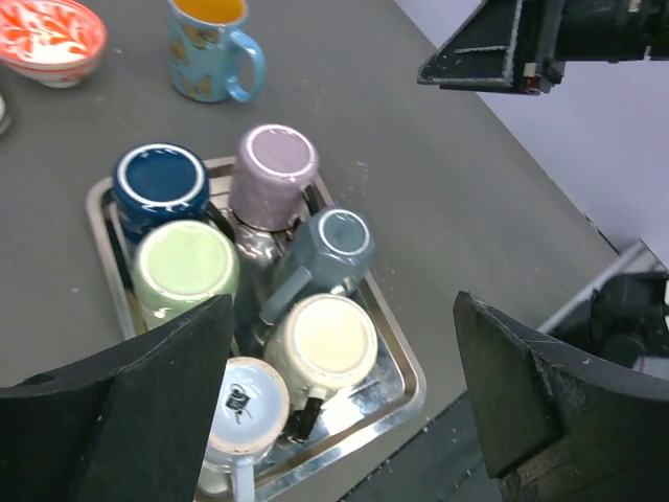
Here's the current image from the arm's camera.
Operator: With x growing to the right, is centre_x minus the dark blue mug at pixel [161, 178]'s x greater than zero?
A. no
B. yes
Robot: B.
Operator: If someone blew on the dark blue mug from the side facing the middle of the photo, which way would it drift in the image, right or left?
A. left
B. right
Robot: A.
